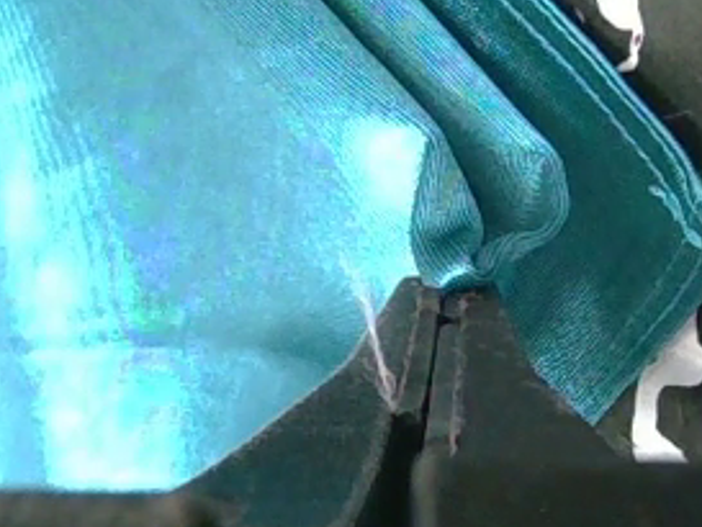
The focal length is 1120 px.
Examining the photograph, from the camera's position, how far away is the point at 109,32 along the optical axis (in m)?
0.21

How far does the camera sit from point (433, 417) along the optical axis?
0.10 m

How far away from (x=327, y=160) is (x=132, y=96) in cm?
4.8

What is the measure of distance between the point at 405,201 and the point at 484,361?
67 mm

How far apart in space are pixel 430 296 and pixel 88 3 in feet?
0.36

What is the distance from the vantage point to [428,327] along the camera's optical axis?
124mm

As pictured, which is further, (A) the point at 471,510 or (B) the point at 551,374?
(B) the point at 551,374

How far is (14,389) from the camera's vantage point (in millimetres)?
269

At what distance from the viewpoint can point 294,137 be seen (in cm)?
18.9

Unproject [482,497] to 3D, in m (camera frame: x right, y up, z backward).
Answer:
(0.004, -0.007, -0.034)

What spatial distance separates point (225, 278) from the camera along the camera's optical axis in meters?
0.21

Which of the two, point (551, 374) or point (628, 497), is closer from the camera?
point (628, 497)

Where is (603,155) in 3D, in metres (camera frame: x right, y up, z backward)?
(0.036, 0.015, -0.154)

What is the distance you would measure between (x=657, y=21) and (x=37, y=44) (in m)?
0.13

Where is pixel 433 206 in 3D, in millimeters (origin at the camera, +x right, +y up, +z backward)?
(12, 8, -161)

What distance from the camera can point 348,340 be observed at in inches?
7.62

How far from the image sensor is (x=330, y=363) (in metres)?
0.20

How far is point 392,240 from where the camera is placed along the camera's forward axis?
0.586ft

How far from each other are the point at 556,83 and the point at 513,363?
0.06 metres

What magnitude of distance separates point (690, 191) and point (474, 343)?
0.05 metres
